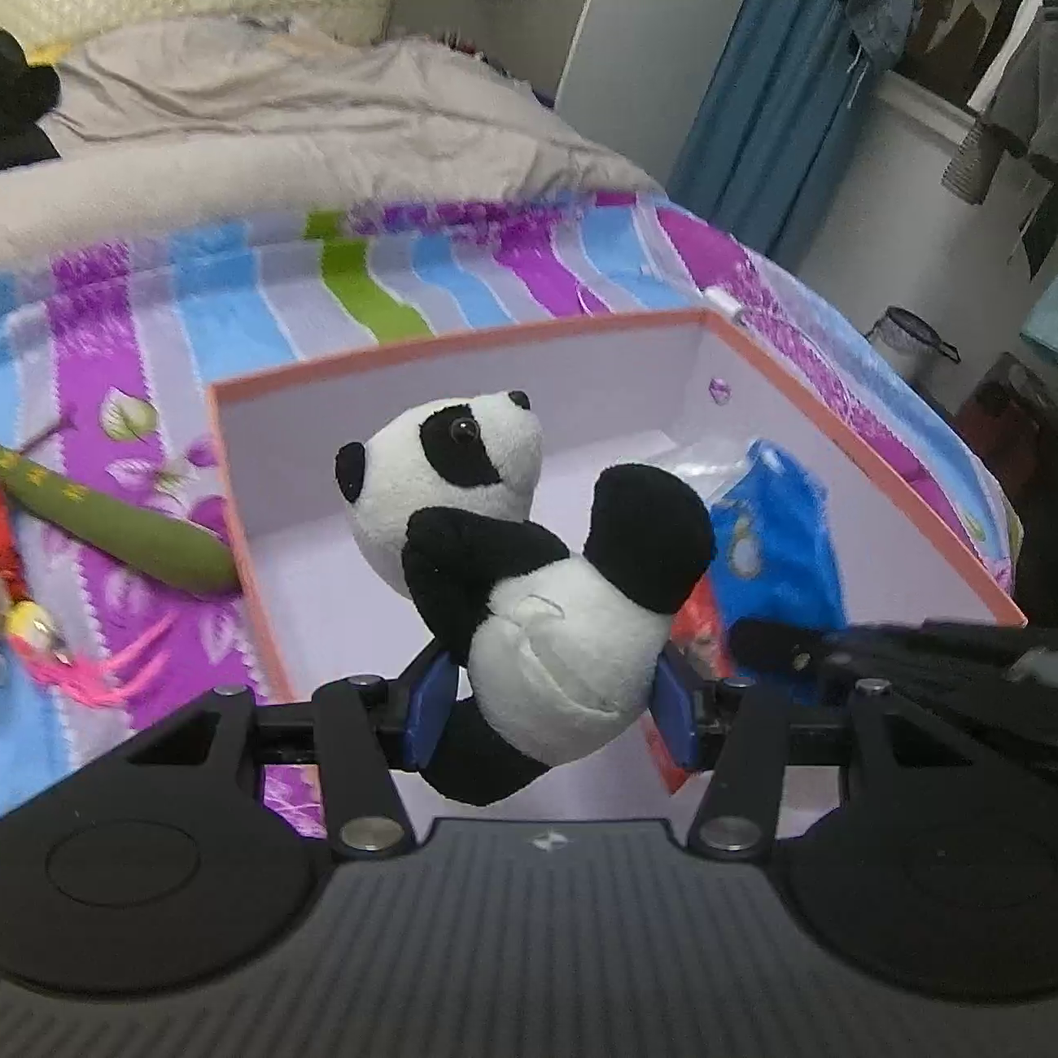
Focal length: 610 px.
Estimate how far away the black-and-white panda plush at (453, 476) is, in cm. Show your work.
Physical size ≈ 5.5 cm
Opposite edges: (352, 533), (541, 428)
Size in pixels = √((541 − 352)² + (533 − 428)²) = 216 px
Depth = focal length × physical size ÷ size in pixels = 610 × 5.5 ÷ 216 = 15.5 cm
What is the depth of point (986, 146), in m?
1.040
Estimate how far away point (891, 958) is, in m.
0.036
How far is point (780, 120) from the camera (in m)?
1.777
